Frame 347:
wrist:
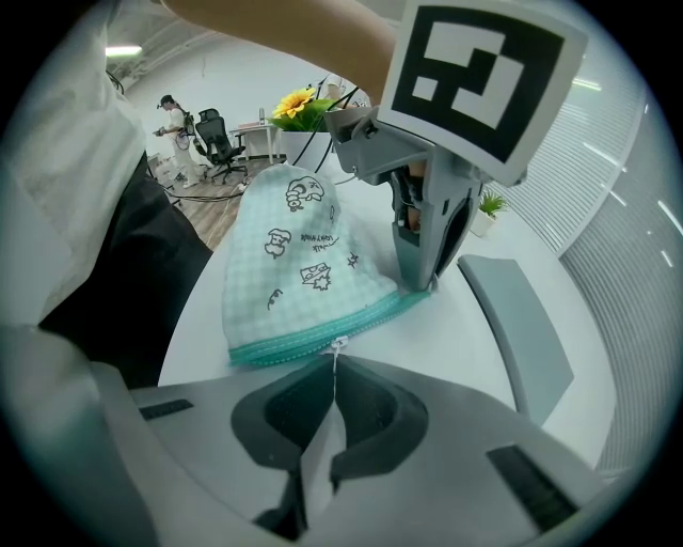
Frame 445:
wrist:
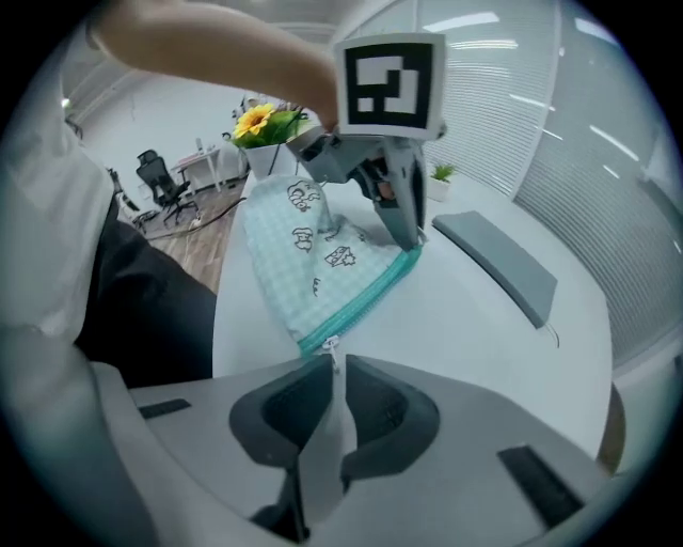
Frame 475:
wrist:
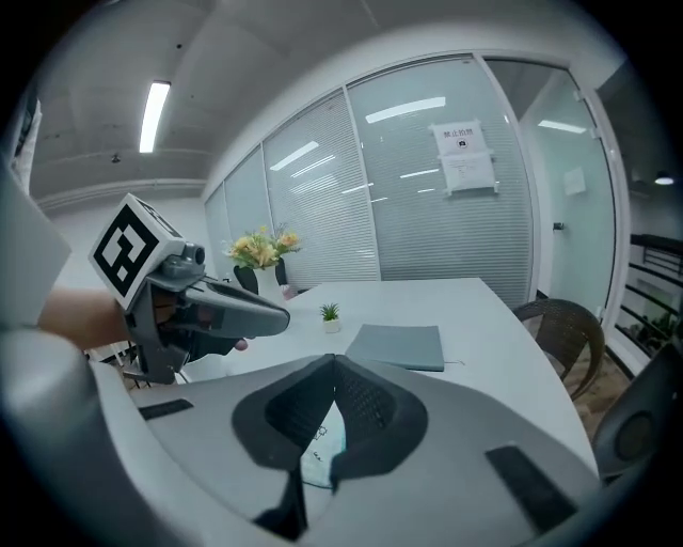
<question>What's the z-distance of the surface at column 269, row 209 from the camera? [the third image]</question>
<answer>156.6 centimetres</answer>
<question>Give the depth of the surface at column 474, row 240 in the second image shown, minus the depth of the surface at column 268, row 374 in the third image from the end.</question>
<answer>8.3 centimetres</answer>
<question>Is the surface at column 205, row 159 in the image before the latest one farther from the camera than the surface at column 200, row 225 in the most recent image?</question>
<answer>No</answer>
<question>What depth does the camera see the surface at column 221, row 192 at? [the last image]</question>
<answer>198.8 centimetres</answer>
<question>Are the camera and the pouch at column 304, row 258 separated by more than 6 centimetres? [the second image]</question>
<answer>Yes</answer>
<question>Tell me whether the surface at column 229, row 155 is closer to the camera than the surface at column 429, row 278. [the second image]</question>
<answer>No</answer>
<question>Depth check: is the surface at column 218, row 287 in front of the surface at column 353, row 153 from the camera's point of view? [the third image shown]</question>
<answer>Yes</answer>
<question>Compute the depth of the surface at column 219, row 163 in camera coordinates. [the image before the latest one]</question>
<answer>189.6 centimetres</answer>
